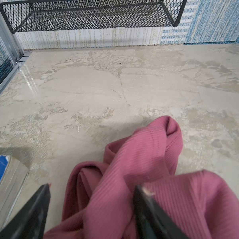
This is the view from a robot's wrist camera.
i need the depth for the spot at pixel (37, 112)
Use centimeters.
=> 21.8 cm
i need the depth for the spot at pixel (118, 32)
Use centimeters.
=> 37.7 cm
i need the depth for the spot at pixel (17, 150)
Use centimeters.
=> 17.4 cm
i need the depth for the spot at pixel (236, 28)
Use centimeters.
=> 41.4 cm
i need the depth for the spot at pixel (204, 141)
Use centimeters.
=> 21.5 cm
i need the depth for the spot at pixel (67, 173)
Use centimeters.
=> 16.5 cm
